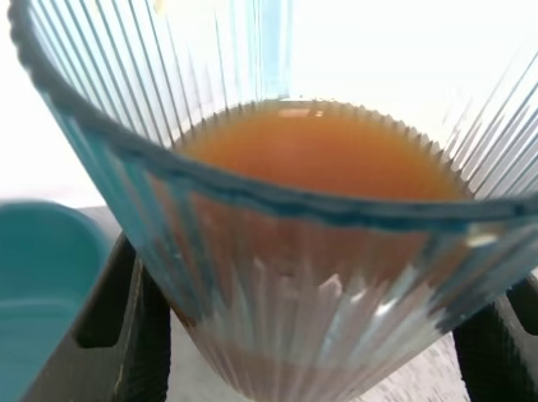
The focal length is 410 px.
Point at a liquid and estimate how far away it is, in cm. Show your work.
Position in the image: (308, 146)
Endpoints: (201, 129), (440, 164)
Apparent size = sqrt((440 - 201)^2 + (164 - 129)^2) = 242 px
Physical size: about 6.8 cm
Depth = focal length * physical size / apparent size = 410 * 6.8 / 242 = 11.5 cm
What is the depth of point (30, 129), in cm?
30.0
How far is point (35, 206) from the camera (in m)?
0.26
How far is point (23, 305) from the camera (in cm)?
29.5
